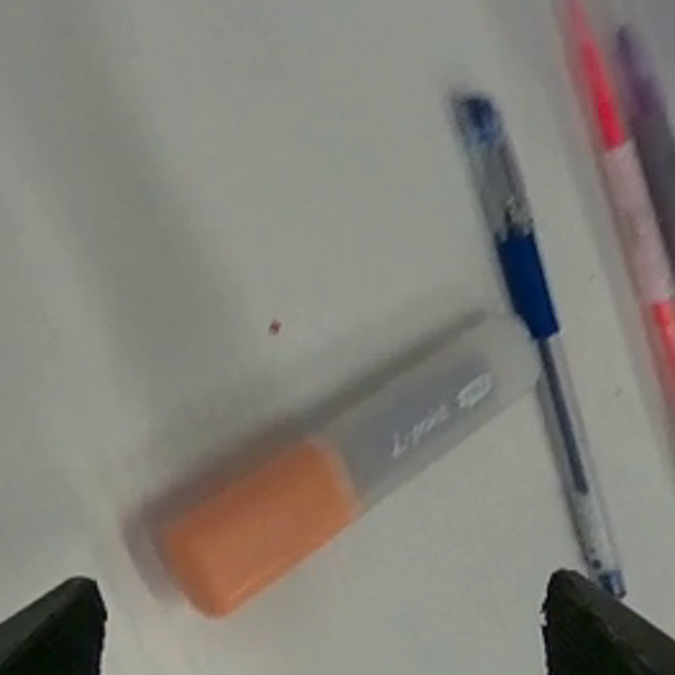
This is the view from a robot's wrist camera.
Looking at a transparency of this image from its reverse side, is the orange cap @ <228, 545> to the right or left?
Answer:
right
Pushing the orange cap @ <228, 545> leftward: does that bring it nearer the image centre?
Answer:
no
